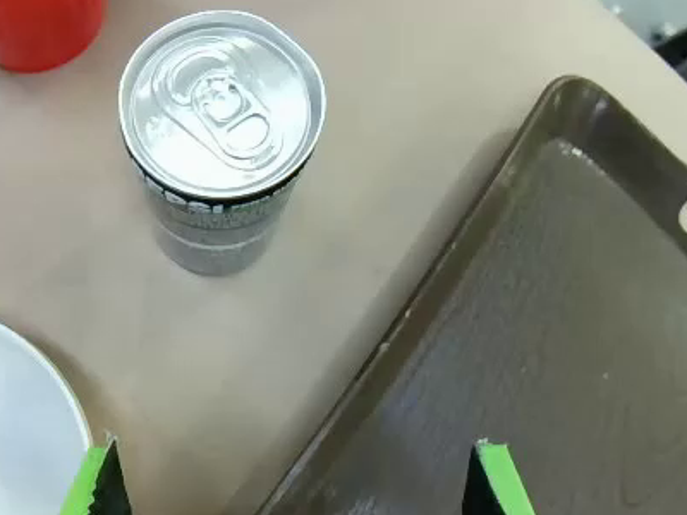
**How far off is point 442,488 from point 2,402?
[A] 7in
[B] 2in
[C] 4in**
[A]

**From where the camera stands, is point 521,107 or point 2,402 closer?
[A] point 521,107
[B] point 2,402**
[B]

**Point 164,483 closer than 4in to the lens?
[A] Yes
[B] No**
[B]

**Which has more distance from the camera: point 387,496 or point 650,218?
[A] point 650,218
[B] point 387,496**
[A]

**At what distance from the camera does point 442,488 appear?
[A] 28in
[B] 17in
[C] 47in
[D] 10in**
[D]

